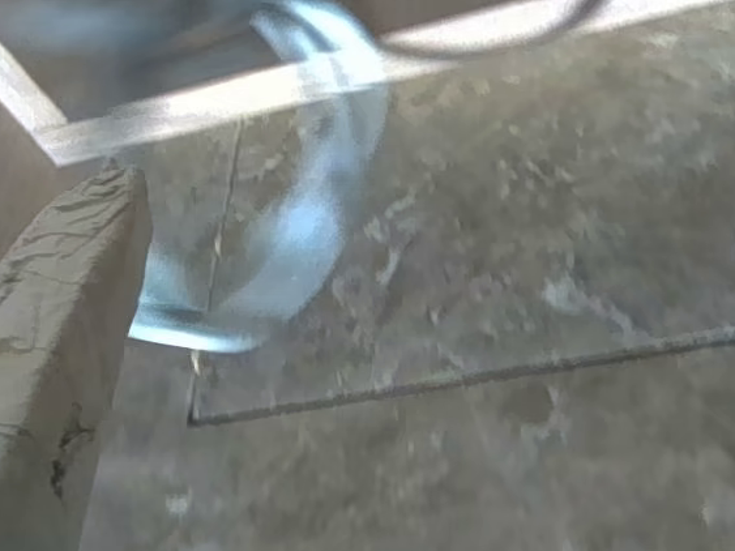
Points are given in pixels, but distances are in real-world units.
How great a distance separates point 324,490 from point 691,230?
7.21 inches

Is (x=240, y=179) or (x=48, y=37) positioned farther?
(x=240, y=179)

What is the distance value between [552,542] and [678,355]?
85mm

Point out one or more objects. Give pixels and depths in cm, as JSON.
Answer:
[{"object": "stone floor", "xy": [478, 436], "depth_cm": 32.2}]

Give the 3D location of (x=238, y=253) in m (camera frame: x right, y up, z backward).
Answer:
(-0.066, 0.012, -0.432)

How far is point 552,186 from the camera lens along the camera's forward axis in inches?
15.17

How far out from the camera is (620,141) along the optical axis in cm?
38.8

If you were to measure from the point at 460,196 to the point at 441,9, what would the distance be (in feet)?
0.451

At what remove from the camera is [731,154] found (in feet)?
1.188

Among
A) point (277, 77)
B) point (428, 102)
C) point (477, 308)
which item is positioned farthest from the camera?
point (428, 102)

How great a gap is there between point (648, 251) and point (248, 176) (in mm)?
222

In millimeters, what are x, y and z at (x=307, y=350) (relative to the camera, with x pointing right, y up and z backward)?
(-27, -33, -378)

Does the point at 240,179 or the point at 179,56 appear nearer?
the point at 179,56

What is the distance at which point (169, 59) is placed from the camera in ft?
1.065

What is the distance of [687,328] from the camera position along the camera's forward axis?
320 millimetres

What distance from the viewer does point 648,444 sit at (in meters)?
0.298

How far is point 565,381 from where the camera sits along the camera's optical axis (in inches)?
12.74

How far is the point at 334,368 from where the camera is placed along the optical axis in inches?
14.41
